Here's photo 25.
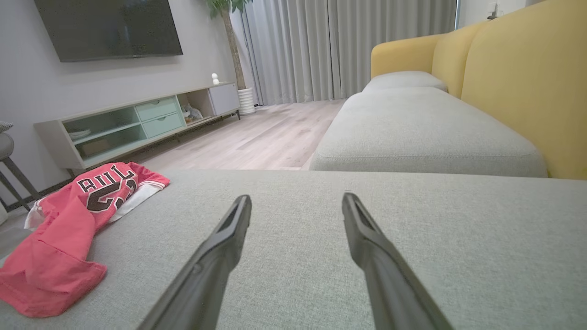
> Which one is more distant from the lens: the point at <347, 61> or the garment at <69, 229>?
the point at <347, 61>
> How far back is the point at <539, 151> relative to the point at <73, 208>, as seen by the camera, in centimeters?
approx. 17.7 centimetres
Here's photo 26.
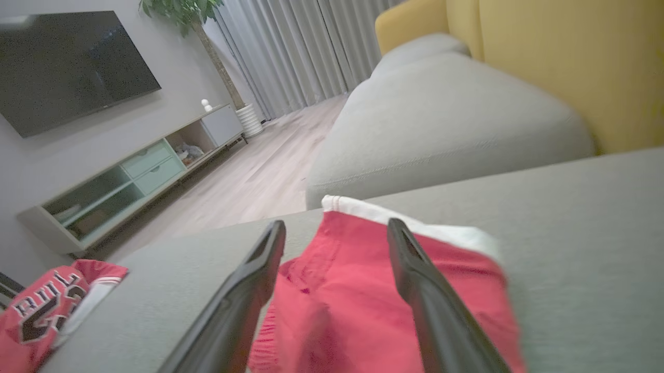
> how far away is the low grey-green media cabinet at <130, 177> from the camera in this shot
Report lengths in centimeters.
approx. 188.5 centimetres
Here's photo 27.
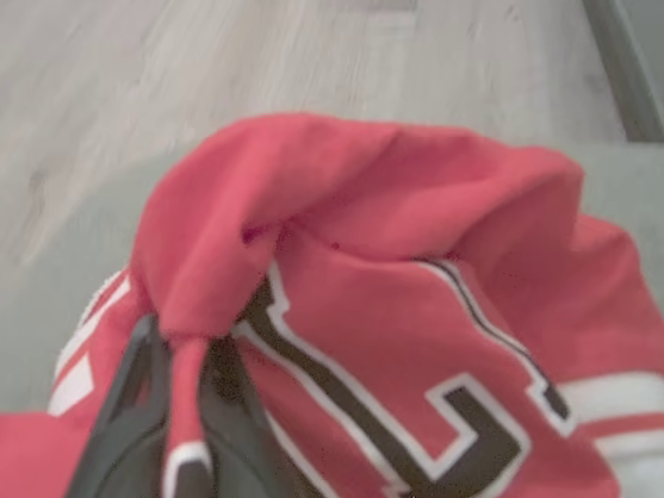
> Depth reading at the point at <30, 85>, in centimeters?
approx. 100.9 centimetres
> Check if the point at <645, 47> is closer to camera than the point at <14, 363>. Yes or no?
no
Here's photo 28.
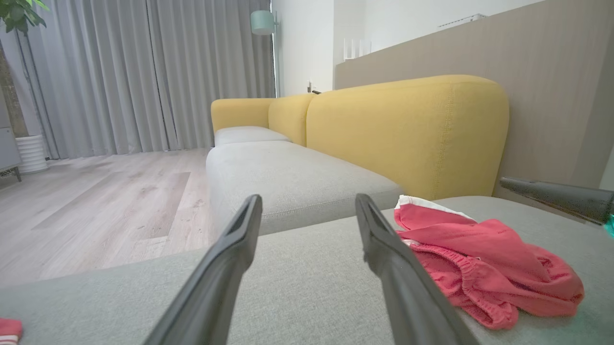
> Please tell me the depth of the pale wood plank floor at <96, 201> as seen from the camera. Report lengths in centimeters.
approx. 152.5 centimetres
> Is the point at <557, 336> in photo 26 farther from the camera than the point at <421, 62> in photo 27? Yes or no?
no
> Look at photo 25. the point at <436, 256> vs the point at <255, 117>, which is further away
the point at <255, 117>
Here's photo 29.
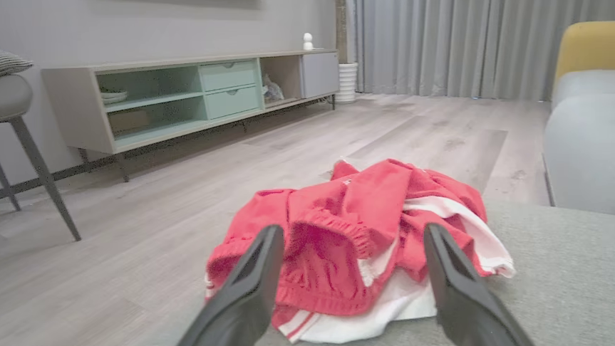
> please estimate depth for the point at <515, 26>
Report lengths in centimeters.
approx. 312.9 centimetres
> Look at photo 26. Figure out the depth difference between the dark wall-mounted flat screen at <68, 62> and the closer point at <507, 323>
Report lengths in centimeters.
approx. 164.5 centimetres
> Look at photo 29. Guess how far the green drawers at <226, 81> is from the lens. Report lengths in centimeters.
approx. 214.0 centimetres
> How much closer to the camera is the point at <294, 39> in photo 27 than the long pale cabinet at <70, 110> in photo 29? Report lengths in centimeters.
62.9 centimetres
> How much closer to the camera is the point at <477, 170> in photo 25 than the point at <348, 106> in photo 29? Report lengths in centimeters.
282.0 centimetres
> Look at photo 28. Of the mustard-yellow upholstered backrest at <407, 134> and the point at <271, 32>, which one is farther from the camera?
the point at <271, 32>
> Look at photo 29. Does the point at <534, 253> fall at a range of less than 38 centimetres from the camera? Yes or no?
yes
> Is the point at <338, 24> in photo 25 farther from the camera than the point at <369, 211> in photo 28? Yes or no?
yes
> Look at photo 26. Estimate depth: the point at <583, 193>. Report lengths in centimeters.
approx. 23.0 centimetres
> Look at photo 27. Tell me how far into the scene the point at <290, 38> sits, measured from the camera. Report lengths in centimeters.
approx. 107.2 centimetres
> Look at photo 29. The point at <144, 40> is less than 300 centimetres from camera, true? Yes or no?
yes
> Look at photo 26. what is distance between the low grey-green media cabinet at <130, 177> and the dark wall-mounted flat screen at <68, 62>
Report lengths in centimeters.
approx. 97.2 centimetres
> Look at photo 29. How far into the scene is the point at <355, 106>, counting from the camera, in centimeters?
approx. 330.6 centimetres
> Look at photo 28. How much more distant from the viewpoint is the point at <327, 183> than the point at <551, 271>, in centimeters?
approx. 49.6 centimetres
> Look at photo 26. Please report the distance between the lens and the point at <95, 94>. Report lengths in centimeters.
approx. 194.8 centimetres
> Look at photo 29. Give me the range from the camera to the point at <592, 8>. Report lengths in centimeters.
approx. 276.4 centimetres
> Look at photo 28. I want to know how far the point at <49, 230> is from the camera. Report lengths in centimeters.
approx. 115.2 centimetres
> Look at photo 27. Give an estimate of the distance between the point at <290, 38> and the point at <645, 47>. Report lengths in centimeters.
approx. 56.8 centimetres
